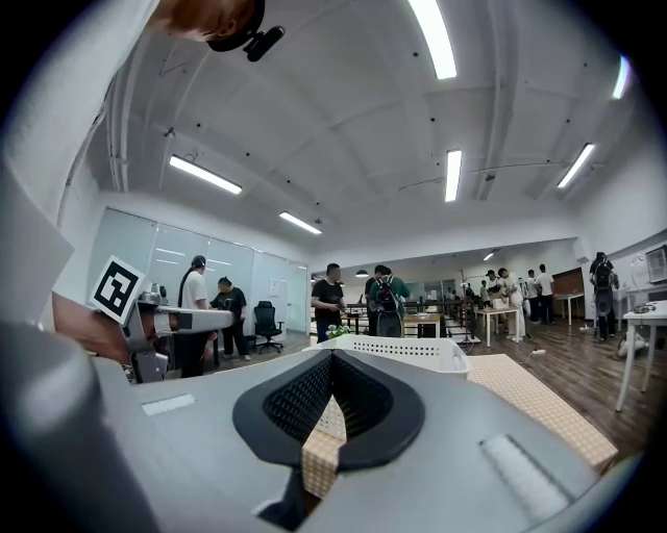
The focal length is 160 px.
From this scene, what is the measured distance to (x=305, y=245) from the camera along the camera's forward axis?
4.939 m

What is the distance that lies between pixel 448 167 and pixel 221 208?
13.649ft

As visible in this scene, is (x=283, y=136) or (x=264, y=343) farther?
(x=264, y=343)

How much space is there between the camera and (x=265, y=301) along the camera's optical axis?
11.423 ft

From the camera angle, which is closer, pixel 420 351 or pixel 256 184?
pixel 420 351

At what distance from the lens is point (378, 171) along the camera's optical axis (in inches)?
110.33

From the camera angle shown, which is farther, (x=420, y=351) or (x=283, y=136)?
(x=283, y=136)

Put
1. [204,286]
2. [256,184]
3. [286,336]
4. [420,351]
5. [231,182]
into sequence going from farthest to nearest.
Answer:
[286,336]
[256,184]
[231,182]
[204,286]
[420,351]

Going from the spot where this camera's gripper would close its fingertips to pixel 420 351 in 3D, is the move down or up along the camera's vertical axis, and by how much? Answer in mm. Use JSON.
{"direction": "down", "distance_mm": 189}

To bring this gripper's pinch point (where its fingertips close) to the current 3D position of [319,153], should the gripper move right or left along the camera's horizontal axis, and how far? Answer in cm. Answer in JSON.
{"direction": "left", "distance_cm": 25.1}

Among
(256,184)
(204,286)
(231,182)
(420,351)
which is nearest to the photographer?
(420,351)

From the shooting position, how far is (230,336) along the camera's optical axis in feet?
7.847

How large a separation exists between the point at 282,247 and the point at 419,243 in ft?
11.592

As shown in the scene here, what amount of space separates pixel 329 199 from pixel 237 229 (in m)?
2.314

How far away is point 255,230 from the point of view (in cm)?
356.5

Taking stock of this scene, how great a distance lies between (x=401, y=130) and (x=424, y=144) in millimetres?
470

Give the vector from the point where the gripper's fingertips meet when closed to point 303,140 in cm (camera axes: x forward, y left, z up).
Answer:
(204.5, 49.0, 217.3)

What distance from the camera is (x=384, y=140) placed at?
2.105 meters

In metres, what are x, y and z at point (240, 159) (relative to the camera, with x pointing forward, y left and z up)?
(2.302, 1.725, 1.997)

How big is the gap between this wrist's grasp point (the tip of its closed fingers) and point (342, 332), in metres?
0.902

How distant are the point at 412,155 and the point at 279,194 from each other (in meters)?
2.840

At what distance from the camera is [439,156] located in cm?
214.8

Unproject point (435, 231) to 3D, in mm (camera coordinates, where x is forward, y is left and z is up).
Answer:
(3269, -2379, 853)

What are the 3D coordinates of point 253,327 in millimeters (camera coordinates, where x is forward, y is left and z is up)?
(3250, 1837, -1370)

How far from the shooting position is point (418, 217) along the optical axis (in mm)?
3532

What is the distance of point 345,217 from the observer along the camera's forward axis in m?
4.489

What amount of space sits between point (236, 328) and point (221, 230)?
203.8 cm
